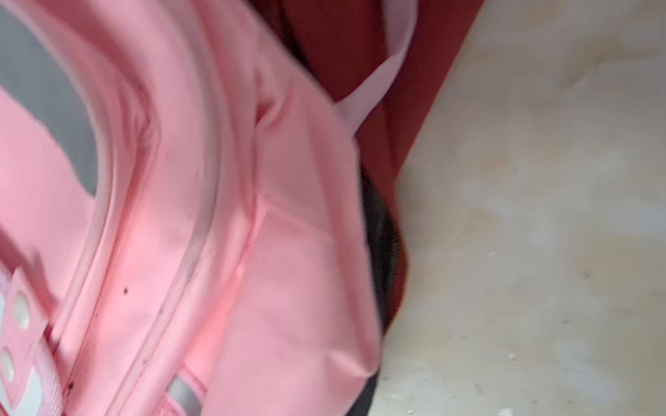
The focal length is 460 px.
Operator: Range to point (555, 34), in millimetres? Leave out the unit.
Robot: 198
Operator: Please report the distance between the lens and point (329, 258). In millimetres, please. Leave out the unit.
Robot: 135
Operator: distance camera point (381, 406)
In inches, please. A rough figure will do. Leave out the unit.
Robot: 9
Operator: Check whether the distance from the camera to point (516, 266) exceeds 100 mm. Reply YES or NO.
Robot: YES.
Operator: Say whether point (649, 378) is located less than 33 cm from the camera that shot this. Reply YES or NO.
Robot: YES.
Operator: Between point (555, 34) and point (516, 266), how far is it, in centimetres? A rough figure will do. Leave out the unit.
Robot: 8
